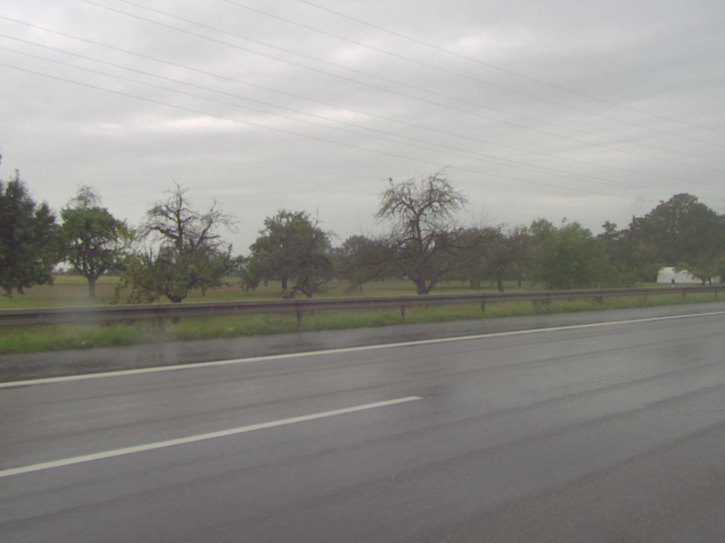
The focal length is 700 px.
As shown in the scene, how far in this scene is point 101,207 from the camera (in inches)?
2068

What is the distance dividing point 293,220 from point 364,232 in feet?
62.3

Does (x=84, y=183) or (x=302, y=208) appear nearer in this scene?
(x=84, y=183)

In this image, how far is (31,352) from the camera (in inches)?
474

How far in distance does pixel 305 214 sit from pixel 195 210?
34.4 m

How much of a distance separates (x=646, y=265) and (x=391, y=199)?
30.5 meters

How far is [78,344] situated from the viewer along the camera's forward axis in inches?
505

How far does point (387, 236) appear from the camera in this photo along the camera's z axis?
46.5 metres

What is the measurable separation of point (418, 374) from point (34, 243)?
23.2 m

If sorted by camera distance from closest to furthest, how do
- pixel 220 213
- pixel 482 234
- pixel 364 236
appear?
pixel 220 213
pixel 482 234
pixel 364 236

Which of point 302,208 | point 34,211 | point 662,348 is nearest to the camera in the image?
point 662,348

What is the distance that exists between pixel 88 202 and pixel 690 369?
1981 inches

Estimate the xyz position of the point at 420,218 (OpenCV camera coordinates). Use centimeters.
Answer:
(384, -341, 4775)

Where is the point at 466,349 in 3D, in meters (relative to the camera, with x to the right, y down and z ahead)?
(1.79, 1.32, 12.53)

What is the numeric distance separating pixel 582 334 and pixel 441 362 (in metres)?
6.36

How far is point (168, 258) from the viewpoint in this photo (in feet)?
115

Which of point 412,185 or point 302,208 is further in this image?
point 302,208

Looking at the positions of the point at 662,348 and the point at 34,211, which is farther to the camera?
the point at 34,211

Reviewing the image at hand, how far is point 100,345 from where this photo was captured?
42.4 feet

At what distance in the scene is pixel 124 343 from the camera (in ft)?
43.9

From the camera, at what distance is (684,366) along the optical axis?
35.1 feet

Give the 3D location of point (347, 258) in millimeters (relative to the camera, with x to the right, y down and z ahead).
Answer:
(-1091, -898, 48311)

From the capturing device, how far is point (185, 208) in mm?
34266
